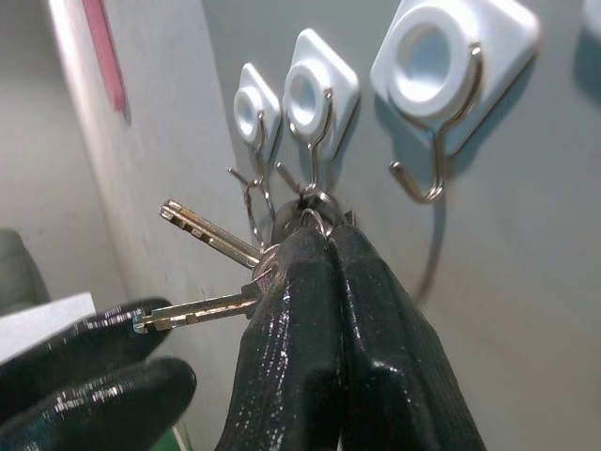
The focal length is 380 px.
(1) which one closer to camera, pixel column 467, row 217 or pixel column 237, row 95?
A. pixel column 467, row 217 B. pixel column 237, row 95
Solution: A
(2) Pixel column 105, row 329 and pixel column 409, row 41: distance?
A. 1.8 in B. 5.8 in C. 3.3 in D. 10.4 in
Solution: B
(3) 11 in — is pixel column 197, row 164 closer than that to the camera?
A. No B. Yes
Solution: A
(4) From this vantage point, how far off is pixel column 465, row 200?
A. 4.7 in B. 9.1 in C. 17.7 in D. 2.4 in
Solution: A
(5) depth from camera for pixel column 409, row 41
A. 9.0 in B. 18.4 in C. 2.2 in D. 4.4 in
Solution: D
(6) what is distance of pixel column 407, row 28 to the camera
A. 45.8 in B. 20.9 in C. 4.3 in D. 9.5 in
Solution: C
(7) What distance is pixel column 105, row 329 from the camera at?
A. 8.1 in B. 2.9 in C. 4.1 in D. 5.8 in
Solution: D
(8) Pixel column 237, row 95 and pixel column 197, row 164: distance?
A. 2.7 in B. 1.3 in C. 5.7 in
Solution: C
